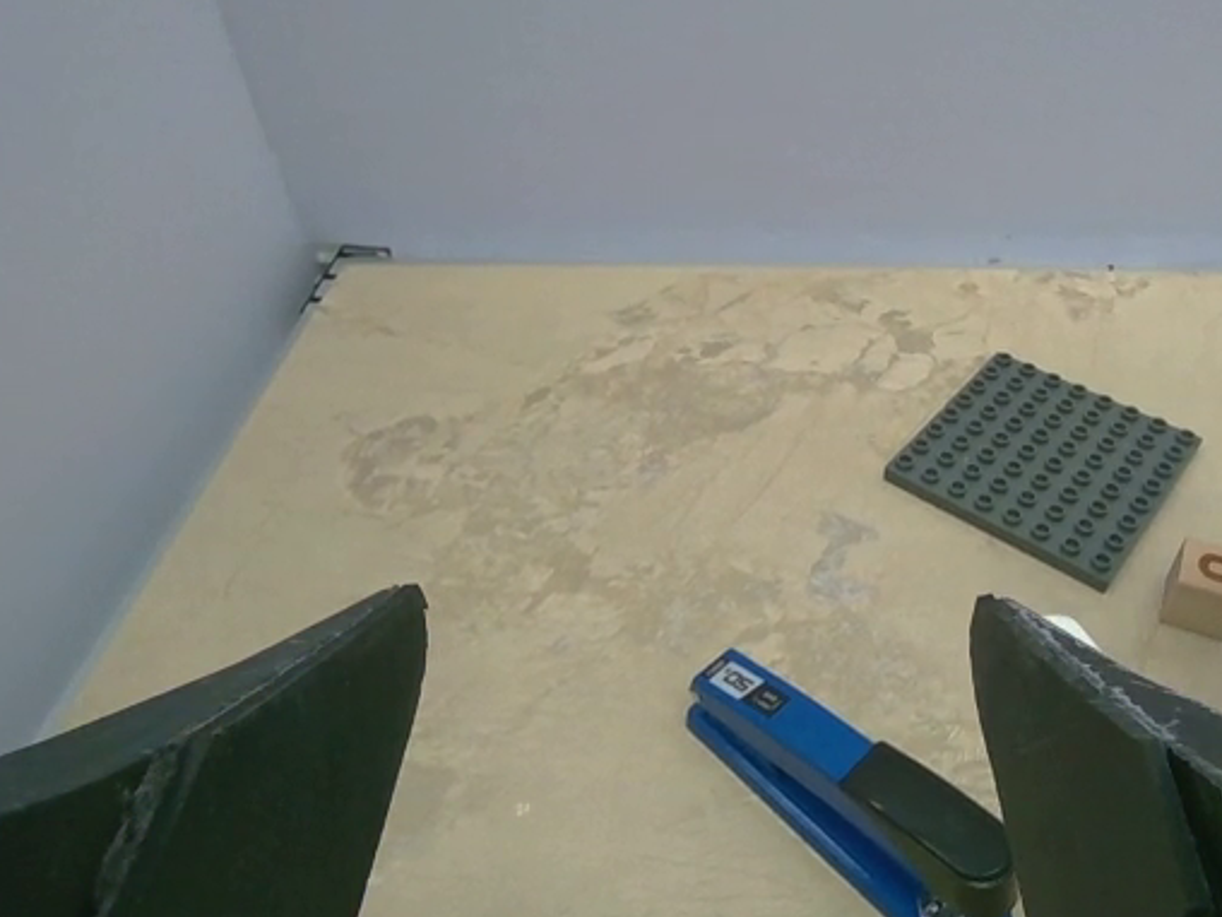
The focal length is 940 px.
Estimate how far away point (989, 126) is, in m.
0.623
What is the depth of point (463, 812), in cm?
37.9
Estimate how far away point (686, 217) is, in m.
0.679
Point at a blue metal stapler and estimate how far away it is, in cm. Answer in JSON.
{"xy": [891, 826], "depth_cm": 31.5}
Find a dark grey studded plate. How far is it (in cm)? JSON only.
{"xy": [1057, 468], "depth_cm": 49.8}
